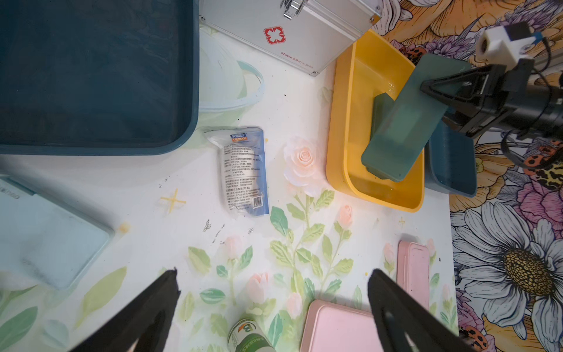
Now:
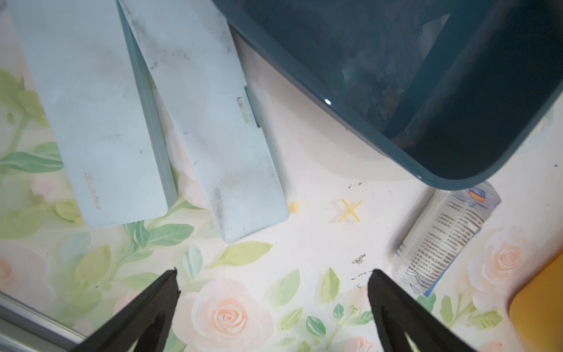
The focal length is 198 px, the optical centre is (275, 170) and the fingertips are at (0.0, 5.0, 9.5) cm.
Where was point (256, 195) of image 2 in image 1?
[67, 239]
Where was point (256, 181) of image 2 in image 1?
[57, 230]
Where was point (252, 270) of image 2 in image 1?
[122, 297]
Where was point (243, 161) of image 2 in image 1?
[34, 224]
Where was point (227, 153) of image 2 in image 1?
[15, 228]
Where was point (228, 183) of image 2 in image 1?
[31, 248]
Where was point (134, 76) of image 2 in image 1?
out of view
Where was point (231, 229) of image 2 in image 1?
[60, 278]
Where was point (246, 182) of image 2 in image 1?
[47, 236]
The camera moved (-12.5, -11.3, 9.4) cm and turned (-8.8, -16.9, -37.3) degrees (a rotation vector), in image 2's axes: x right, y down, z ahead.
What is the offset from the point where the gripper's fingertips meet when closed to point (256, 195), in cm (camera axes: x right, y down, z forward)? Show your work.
In image 1: (67, 239)
Lens distortion: small
With the camera's turn undone = (67, 239) rotated by (8.8, 16.9, 37.3) degrees = (169, 104)
Shift in y = 104 - 195 = -91 px
Pixels from centre = 104 - 170 = -66 px
Depth = (focal length * move down - pixels from centre * move ahead) / shift = (198 * (-11.3) - (-66) * 9.4) / (-91) = (-2237.4 - (-620.4)) / (-91) = -1617 / (-91) = 17.8 cm
Right of the camera = (x - centre x) * depth / focal length = (256 - 275) * 17.8 / 198 = -1.7 cm
Down from the camera = (y - centre y) * depth / focal length = (195 - 170) * 17.8 / 198 = 2.2 cm
From the fingertips = (right, down, depth) - fingertips = (-1.7, 2.2, 17.8) - (0.0, 5.0, 9.5) = (-1.7, -2.8, 8.3) cm
Between the fingers? no
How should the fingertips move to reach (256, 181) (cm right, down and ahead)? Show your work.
In image 1: (57, 230)
Lens distortion: small
With the camera's turn undone = (57, 230) rotated by (8.8, 16.9, 37.3) degrees = (167, 93)
Shift in x = 167 - 256 = -89 px
Pixels from centre = 167 - 275 = -108 px
Depth = (focal length * move right - pixels from centre * move ahead) / shift = (198 * (-12.5) - (-108) * 9.4) / (-89) = (-2475 - (-1015.2)) / (-89) = -1459.8 / (-89) = 16.4 cm
Right of the camera = (x - centre x) * depth / focal length = (256 - 275) * 16.4 / 198 = -1.6 cm
Down from the camera = (y - centre y) * depth / focal length = (181 - 170) * 16.4 / 198 = 0.9 cm
From the fingertips = (right, down, depth) - fingertips = (-1.6, 0.9, 16.4) - (0.0, 5.0, 9.5) = (-1.6, -4.1, 6.9) cm
Between the fingers? no
